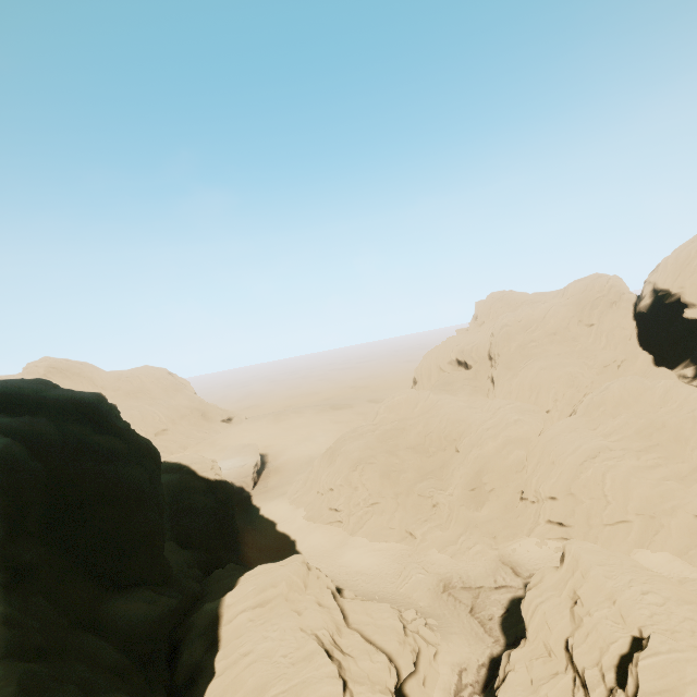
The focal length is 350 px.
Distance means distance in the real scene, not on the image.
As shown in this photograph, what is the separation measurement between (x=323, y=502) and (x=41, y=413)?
33343mm

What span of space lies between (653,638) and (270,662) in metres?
18.2

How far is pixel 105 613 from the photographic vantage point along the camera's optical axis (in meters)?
21.2

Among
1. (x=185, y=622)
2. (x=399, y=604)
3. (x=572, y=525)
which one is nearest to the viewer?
(x=185, y=622)

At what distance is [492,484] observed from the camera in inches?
1623

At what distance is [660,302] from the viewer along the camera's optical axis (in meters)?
47.6

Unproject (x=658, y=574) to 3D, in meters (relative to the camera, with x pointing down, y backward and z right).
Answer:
(12.85, -19.81, 17.61)

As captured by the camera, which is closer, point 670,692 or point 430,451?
point 670,692

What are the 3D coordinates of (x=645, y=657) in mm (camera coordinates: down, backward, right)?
(12853, -14508, 12354)

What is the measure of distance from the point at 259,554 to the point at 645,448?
46.2m

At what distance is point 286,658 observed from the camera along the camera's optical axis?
18562mm

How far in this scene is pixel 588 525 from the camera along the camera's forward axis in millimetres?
36188

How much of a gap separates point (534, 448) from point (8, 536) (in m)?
47.7

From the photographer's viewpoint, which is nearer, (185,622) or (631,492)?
(185,622)

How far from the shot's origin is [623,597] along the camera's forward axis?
60.2 feet

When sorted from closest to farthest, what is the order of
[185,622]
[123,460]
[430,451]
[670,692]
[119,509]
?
[670,692], [185,622], [119,509], [123,460], [430,451]

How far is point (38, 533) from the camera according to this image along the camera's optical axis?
74.8 feet

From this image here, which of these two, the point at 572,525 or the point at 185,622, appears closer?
the point at 185,622

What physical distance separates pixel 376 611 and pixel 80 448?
25.9m

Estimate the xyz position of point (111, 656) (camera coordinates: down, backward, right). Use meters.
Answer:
(15.53, -17.59, -11.96)

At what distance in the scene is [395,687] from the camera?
20641mm

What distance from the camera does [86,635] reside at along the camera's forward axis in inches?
725

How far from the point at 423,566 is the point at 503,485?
516 inches
